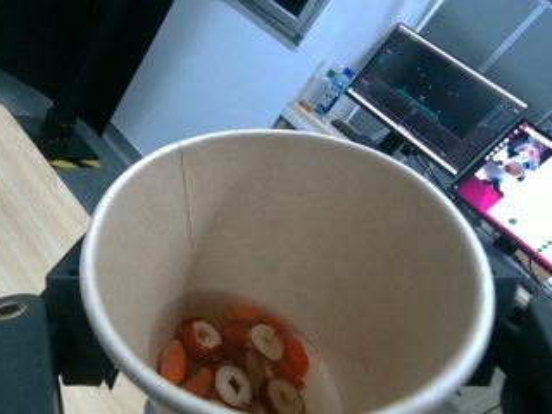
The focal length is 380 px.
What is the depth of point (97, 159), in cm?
175.4
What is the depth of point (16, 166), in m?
0.525
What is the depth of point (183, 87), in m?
1.676
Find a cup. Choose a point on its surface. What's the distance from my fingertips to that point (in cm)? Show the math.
Where the fingertips would meet: at (259, 228), depth ≈ 11.2 cm
Cup: at (347, 225), depth ≈ 10.2 cm
Forward = object depth - fingertip depth = 10.2 - 11.2 = -1.0 cm
Right of the fingertips ≈ 2.3 cm
Down from the fingertips ≈ -0.2 cm
Total distance = √(forward² + right² + down²) = √((-1.0)² + 2.3² + (-0.2)²) = 2.5 cm
